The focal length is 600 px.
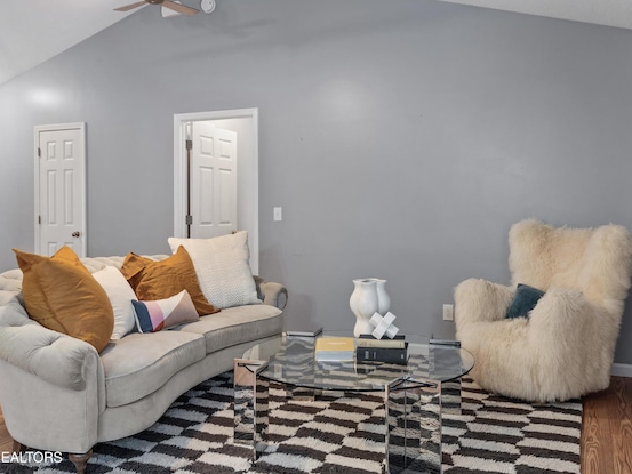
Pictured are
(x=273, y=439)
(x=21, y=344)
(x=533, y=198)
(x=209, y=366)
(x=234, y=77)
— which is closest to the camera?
(x=21, y=344)

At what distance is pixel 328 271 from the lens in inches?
185

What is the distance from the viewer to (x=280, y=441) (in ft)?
8.83

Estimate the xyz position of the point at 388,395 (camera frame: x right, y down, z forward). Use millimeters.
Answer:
(273, 602, 2261)

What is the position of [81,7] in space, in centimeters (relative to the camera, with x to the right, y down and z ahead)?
(-197, -194, 506)

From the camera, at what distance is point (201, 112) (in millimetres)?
5102

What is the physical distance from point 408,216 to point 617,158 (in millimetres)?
1446

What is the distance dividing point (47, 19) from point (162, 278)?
302 cm

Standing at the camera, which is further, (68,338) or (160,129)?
(160,129)

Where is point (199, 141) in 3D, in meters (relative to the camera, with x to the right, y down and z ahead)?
(-1.05, -0.87, 5.42)

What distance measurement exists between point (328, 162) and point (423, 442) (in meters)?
2.65

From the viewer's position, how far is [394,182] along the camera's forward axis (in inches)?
176

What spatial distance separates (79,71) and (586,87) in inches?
172

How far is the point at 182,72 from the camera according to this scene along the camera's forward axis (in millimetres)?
5182

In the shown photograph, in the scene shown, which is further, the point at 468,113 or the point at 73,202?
the point at 73,202

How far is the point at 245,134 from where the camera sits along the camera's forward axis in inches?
244

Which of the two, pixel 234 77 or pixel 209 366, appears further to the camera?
pixel 234 77

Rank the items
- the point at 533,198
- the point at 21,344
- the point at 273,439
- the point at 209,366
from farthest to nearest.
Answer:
the point at 533,198
the point at 209,366
the point at 273,439
the point at 21,344

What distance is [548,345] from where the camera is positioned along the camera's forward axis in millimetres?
3124

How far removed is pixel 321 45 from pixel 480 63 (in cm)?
124

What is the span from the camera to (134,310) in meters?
3.09

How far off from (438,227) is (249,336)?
166cm

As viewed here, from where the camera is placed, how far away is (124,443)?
106 inches
